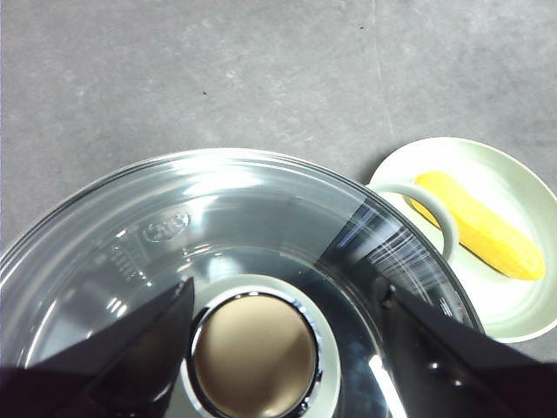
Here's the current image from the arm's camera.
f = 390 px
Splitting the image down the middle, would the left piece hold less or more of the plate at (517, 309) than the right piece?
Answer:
Less.
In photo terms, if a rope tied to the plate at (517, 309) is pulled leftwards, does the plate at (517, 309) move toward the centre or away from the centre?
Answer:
Toward the centre.
